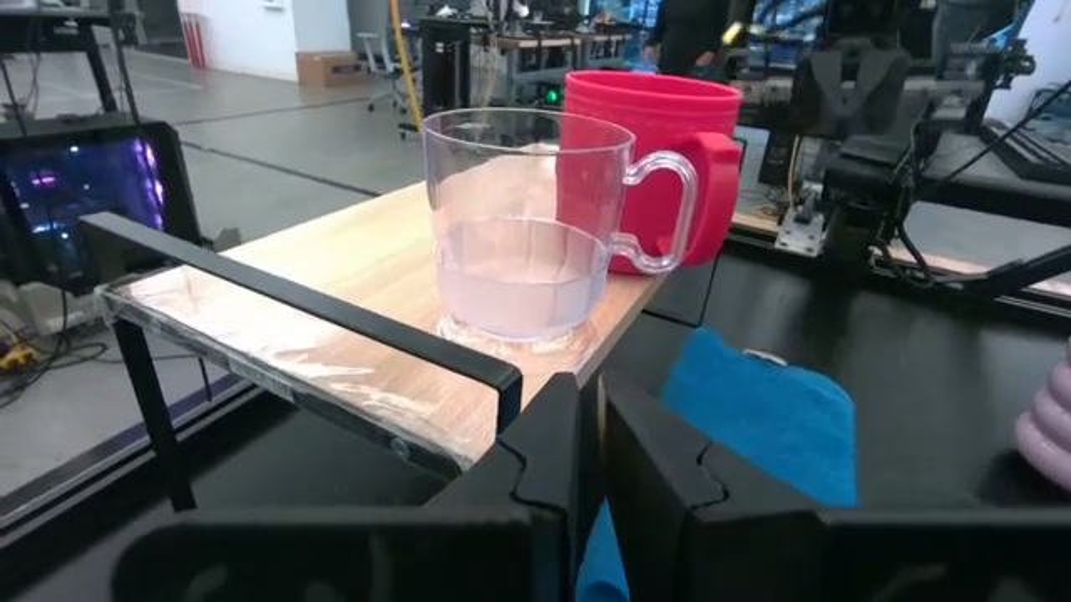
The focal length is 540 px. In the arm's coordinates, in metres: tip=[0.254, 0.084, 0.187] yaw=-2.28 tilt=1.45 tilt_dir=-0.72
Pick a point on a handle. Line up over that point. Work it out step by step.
Handle: pixel (663, 159)
Going straight down, the gripper lands: below the image
Error right in the image ≈ 0.029 m
Error up in the image ≈ 0.100 m
Image right, in the arm's axes = (cos(yaw), sin(yaw)) = (cos(-2.28), sin(-2.28)) = (-0.651, -0.759)
Image up, in the arm's axes = (-sin(yaw), cos(yaw)) = (0.759, -0.651)
Move = error right · image right + error up · image up = 0.029 · (-0.651, -0.759) + 0.100 · (0.759, -0.651) = (0.057, -0.087) m
Target = tip + move = (0.254, 0.084) + (0.057, -0.087) = (0.311, -0.003) m
Distance to move = √(0.057² + (-0.087)²) = 0.104 m
Already lined up (within 0.02 m)? 0.104 ≥ 0.02, so no
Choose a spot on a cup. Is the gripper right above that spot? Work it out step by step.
Cup: pixel (532, 173)
Going straight down, the gripper lands: below the image
Error right in the image ≈ -0.015 m
Error up in the image ≈ 0.074 m
Image right, in the arm's axes = (cos(yaw), sin(yaw)) = (cos(-2.28), sin(-2.28)) = (-0.651, -0.759)
Image up, in the arm's axes = (-sin(yaw), cos(yaw)) = (0.759, -0.651)
Move = error right · image right + error up · image up = -0.015 · (-0.651, -0.759) + 0.074 · (0.759, -0.651) = (0.066, -0.037) m
Target = tip + move = (0.254, 0.084) + (0.066, -0.037) = (0.320, 0.047) m
Distance to move = √(0.066² + (-0.037)²) = 0.076 m
Lined up (within 0.02 m)? 0.076 ≥ 0.02, so no
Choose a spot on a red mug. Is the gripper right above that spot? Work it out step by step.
Red mug: pixel (678, 111)
Going straight down, the gripper lands: below the image
Error right in the image ≈ 0.045 m
Error up in the image ≈ 0.156 m
Image right, in the arm's axes = (cos(yaw), sin(yaw)) = (cos(-2.28), sin(-2.28)) = (-0.651, -0.759)
Image up, in the arm's axes = (-sin(yaw), cos(yaw)) = (0.759, -0.651)
Move = error right · image right + error up · image up = 0.045 · (-0.651, -0.759) + 0.156 · (0.759, -0.651) = (0.089, -0.136) m
Target = tip + move = (0.254, 0.084) + (0.089, -0.136) = (0.343, -0.052) m
Distance to move = √(0.089² + (-0.136)²) = 0.163 m
Lined up (within 0.02 m)? 0.163 ≥ 0.02, so no
